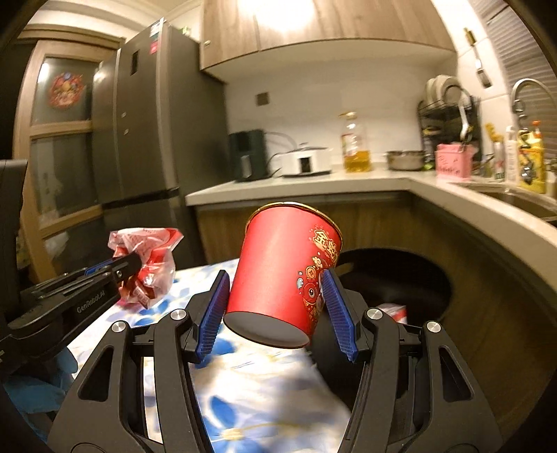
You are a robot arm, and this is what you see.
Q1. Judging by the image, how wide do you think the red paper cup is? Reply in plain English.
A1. The estimated width of the red paper cup is 48 millimeters.

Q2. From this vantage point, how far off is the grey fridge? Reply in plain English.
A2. The distance between the camera and the grey fridge comes out to 765 millimeters.

